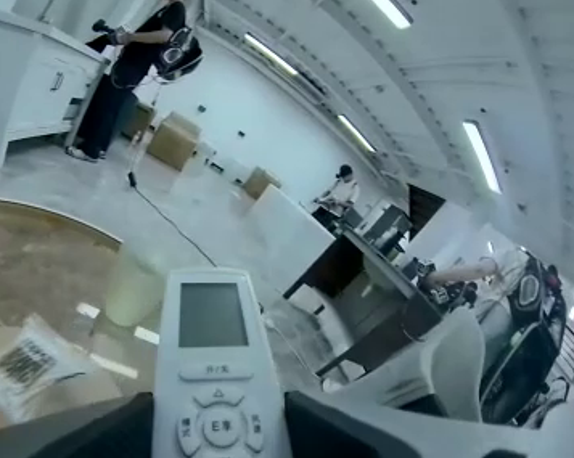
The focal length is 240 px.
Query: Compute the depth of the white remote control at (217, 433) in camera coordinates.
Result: 6.5 centimeters
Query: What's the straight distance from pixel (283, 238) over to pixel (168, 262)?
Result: 259.3 centimeters
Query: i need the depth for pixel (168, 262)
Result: 27.6 centimeters
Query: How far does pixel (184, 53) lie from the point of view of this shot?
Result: 163.5 centimeters
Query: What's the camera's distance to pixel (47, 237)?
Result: 26.6 centimeters
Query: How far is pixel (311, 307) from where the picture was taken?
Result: 223.6 centimeters
